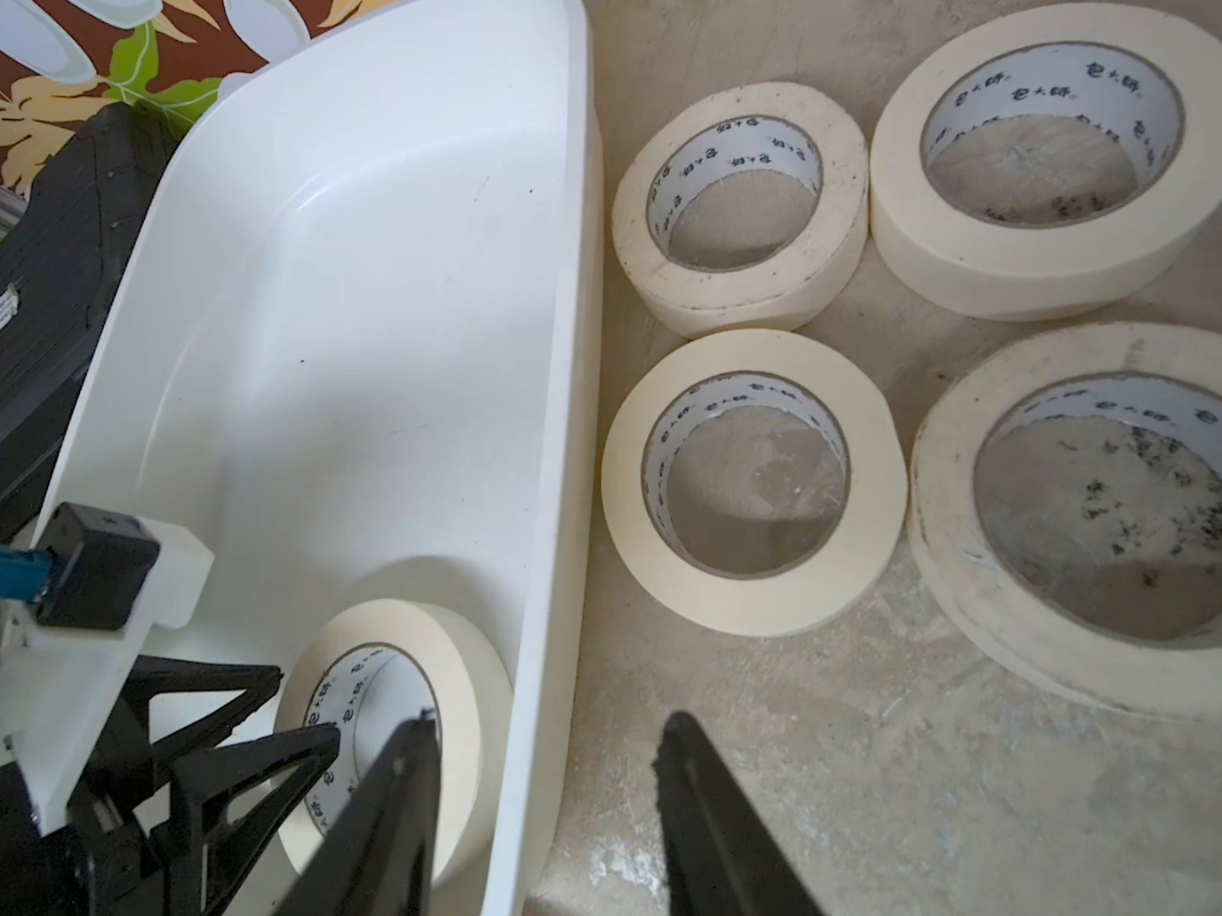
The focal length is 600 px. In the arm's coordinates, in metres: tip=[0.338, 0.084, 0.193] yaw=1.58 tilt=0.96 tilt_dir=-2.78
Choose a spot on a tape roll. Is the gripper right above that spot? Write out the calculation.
Tape roll: at (760, 126)
Spot straight below the gripper: (737, 717)
Gap right in the picture ≈ 0.046 m
Gap up in the picture ≈ 0.246 m
Picture right, in the arm's axes = (cos(yaw), sin(yaw)) = (cos(1.58), sin(1.58)) = (-0.009, 1.000)
Picture up, in the arm's axes = (-sin(yaw), cos(yaw)) = (-1.000, -0.009)
Move = gap right × picture right + gap up × picture up = 0.046 × (-0.009, 1.000) + 0.246 × (-1.000, -0.009) = (-0.246, 0.044) m
Target = tip + move = (0.338, 0.084) + (-0.246, 0.044) = (0.092, 0.128) m
Length of the move = √((-0.246)² + 0.044²) = 0.250 m
Lined up (within 0.02 m)? 0.250 ≥ 0.02, so no
